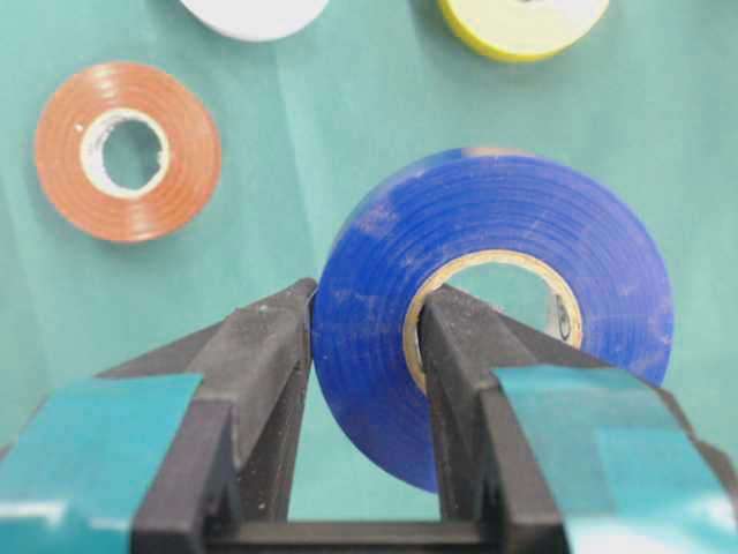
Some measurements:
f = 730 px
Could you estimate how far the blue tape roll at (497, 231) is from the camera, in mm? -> 122 mm.
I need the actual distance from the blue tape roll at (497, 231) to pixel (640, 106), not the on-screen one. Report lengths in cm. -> 24.8 cm.
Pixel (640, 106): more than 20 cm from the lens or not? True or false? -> True.
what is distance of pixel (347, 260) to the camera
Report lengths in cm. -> 12.2 cm.
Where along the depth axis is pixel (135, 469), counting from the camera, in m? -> 0.063 m.
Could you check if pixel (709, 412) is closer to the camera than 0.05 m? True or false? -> False.
